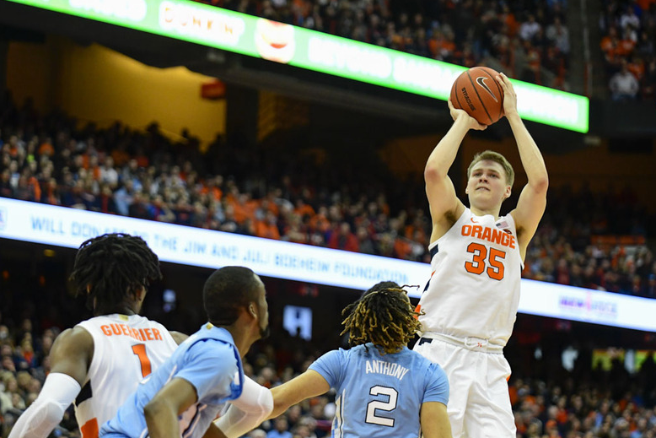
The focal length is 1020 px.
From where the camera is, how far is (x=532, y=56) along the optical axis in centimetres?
2185

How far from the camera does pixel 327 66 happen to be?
18.9 meters

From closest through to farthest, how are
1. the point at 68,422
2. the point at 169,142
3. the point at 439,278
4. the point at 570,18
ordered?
the point at 439,278 < the point at 68,422 < the point at 169,142 < the point at 570,18

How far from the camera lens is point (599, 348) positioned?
2589 cm

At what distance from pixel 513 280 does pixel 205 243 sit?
11.1 m

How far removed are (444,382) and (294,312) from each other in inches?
710

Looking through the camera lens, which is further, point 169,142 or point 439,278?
point 169,142

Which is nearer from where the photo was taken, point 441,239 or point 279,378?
point 441,239

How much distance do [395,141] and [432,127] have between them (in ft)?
5.13

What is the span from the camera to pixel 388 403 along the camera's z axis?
14.3 ft

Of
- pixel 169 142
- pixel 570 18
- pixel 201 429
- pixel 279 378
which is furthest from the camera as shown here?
pixel 570 18

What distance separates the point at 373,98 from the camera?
20628mm

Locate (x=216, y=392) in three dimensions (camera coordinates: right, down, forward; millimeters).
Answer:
(-401, 620, 3667)

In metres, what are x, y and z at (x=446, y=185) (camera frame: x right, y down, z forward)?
(0.61, -0.17, 5.30)

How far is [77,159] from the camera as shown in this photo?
15432 mm

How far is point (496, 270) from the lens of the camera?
535cm

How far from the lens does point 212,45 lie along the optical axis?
17.7m

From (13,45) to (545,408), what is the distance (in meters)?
13.1

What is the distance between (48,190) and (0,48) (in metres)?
7.61

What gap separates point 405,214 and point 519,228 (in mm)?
15206

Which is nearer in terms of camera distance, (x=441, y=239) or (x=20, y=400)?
(x=441, y=239)

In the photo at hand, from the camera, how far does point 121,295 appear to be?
4.14 metres

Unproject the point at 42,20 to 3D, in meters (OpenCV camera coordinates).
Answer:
(-4.64, -3.22, 16.60)
